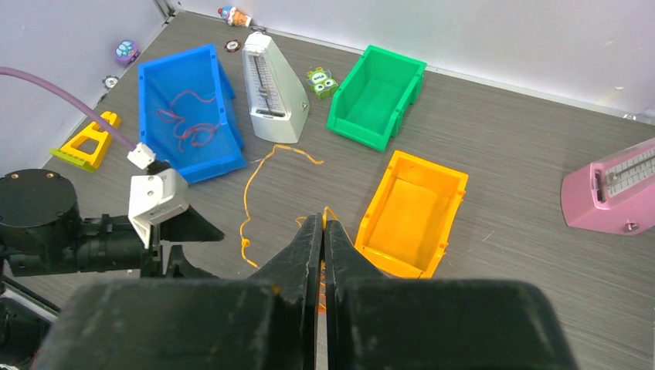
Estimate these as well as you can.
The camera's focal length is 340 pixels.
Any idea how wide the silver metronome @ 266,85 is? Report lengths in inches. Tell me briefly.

The width of the silver metronome @ 266,85 is 4.0 in.

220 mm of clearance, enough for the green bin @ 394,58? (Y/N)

Y

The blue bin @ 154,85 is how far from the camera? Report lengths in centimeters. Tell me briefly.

The distance between the lens and the blue bin @ 154,85 is 66.0 cm.

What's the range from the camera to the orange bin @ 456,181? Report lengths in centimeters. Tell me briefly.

Looking through the camera, the orange bin @ 456,181 is about 52.1 cm away.

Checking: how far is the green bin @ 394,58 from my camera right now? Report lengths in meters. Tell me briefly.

Seen from the camera, the green bin @ 394,58 lies at a depth of 0.631 m.

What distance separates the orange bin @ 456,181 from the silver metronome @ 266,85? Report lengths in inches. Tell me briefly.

The orange bin @ 456,181 and the silver metronome @ 266,85 are 13.7 in apart.

